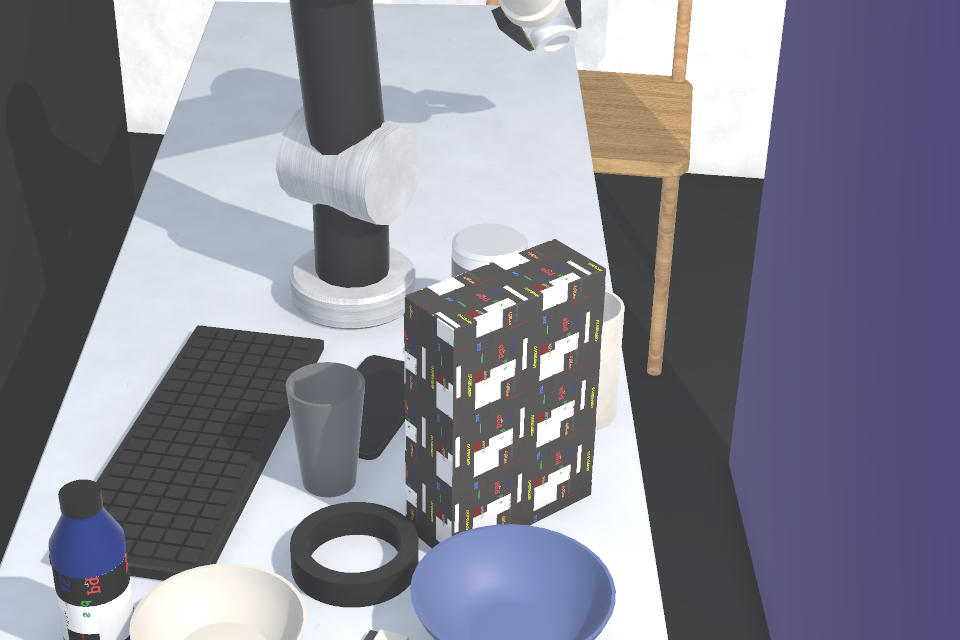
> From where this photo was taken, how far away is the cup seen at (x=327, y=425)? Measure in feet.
4.3
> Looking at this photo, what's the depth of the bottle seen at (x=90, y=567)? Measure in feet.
3.7
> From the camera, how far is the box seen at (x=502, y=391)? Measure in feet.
4.0
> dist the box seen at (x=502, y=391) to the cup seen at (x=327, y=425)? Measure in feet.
0.5
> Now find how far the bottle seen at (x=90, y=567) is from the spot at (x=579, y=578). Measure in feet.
1.2
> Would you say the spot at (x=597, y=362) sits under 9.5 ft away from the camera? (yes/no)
Yes.
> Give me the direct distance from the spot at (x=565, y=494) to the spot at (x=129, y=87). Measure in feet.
9.4
